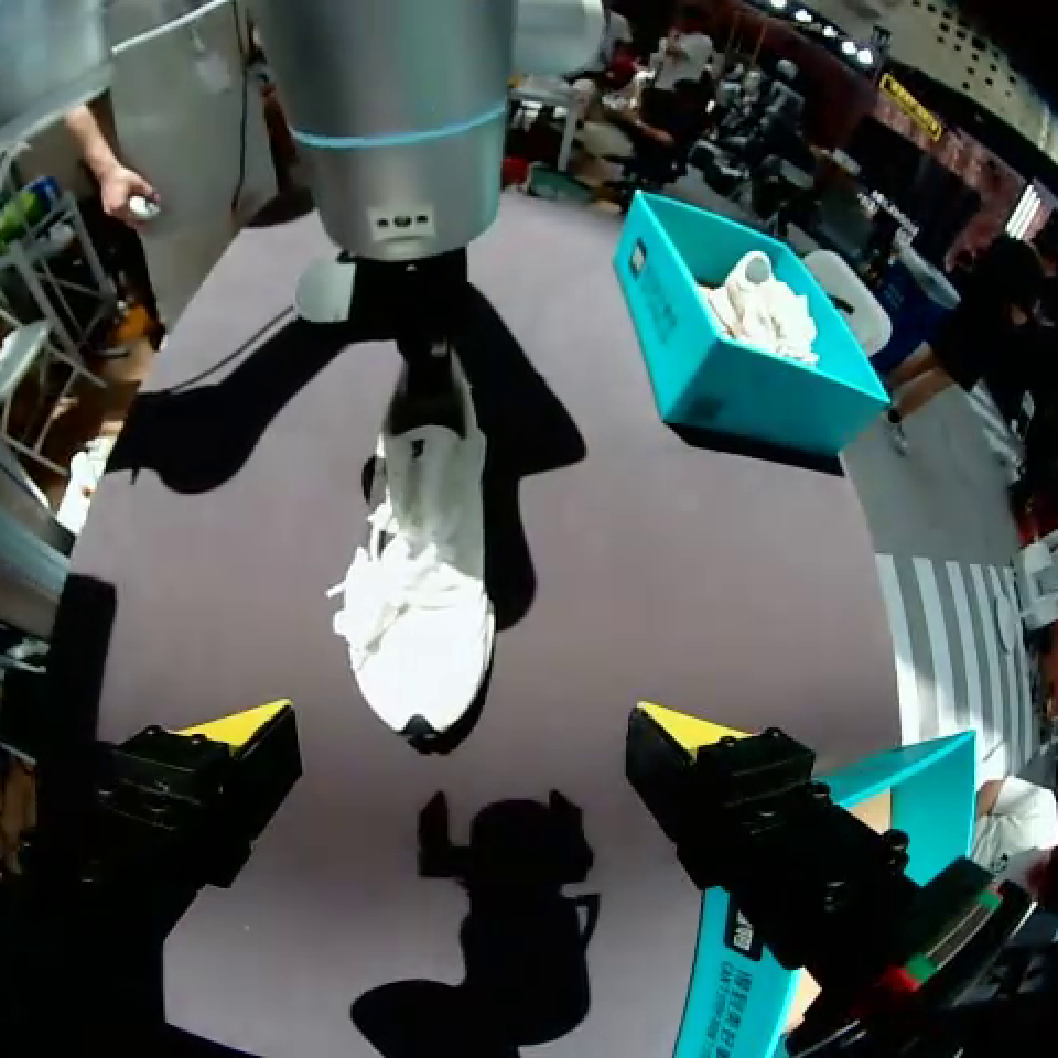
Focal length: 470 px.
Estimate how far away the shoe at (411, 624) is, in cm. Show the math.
Physical size ~ 22.0 cm
Endpoints: (404, 432), (416, 745)
Size in pixels = sqrt((416 - 404)**2 + (745 - 432)**2) = 313 px
Distance from the camera = focal length * physical size / size in pixels = 470 * 22.0 / 313 = 33.0 cm
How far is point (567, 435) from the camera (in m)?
0.471
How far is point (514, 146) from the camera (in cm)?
206.9
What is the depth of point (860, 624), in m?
0.407
